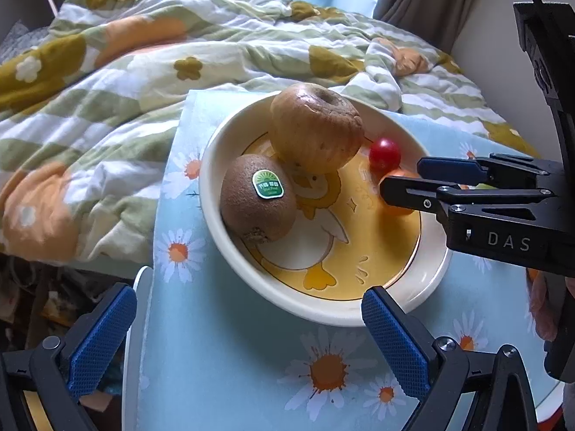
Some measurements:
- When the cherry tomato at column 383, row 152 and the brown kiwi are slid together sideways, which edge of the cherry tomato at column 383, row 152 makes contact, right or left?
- left
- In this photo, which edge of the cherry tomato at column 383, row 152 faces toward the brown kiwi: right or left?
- left
